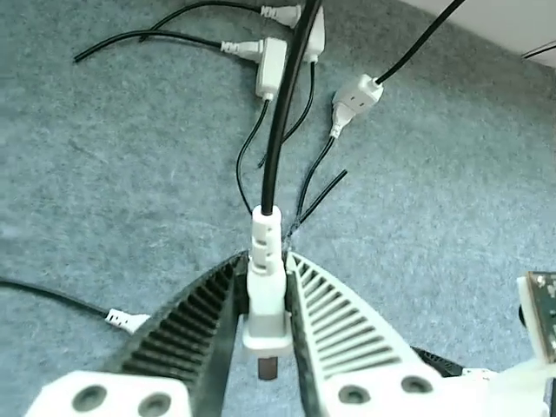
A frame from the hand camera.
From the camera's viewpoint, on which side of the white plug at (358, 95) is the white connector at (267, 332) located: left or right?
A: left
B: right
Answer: A: left
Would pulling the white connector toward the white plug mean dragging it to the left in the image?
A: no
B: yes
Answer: A: no
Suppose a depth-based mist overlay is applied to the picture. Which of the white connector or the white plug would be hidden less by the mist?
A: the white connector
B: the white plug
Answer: A: the white connector
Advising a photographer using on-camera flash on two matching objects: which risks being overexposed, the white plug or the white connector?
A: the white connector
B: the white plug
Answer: A: the white connector
